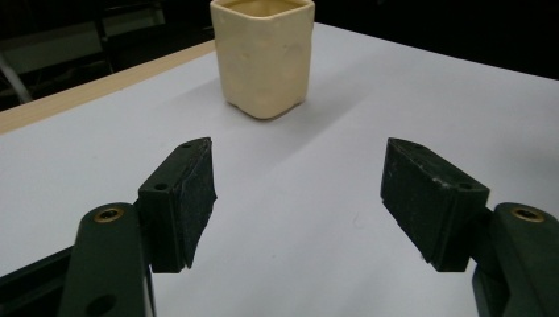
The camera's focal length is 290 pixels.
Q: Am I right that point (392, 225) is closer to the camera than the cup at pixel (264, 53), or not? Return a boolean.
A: True
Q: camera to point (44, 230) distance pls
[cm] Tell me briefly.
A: The camera is 21.3 cm from point (44, 230).
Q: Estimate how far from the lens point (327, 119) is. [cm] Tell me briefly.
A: Maybe 32.0 cm.
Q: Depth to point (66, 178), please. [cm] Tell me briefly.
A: Close to 25.2 cm.
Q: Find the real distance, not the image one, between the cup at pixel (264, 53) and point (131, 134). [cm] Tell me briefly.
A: 16.4 cm or so.
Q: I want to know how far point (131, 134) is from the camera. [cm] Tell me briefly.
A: About 30.1 cm.
